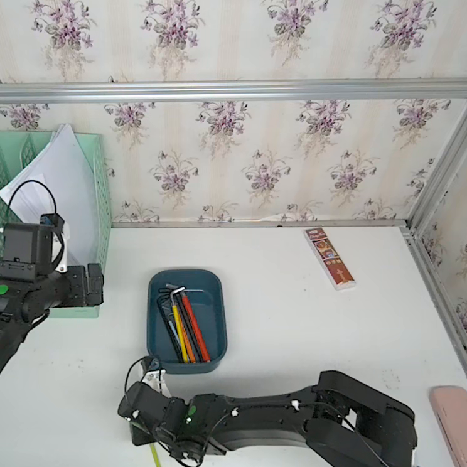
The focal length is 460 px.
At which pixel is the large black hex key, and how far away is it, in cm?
(165, 304), 106.4 cm
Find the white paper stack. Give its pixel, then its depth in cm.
(59, 179), 94.9 cm
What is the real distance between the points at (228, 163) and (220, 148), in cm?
5.2
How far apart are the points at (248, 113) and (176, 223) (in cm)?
36.1
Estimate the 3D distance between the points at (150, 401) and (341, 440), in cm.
29.8
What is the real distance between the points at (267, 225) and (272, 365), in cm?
42.4
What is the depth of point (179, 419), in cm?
69.9
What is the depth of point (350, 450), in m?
0.474
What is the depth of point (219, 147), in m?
1.112
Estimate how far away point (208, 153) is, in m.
1.123
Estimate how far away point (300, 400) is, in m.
0.529
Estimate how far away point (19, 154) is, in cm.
99.7
